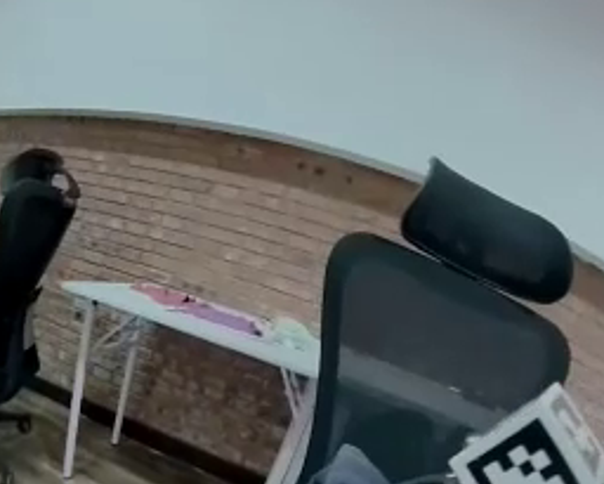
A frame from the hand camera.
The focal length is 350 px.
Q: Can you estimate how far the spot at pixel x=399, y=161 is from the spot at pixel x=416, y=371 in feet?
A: 2.9ft
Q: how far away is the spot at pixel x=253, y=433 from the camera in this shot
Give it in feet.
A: 4.1ft
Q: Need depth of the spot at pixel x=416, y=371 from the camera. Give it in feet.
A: 1.6ft
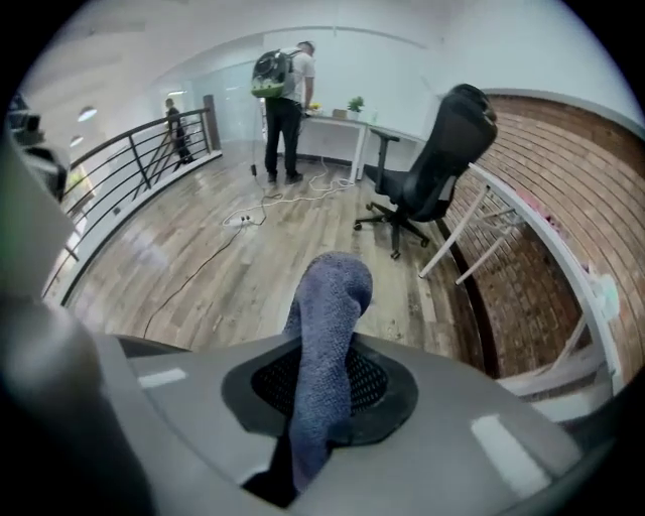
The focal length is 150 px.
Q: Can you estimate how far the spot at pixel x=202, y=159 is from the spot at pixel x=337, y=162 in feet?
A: 8.9ft
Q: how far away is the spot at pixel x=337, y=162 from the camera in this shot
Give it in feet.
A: 7.4ft
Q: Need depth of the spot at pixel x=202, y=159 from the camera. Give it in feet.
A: 7.3ft
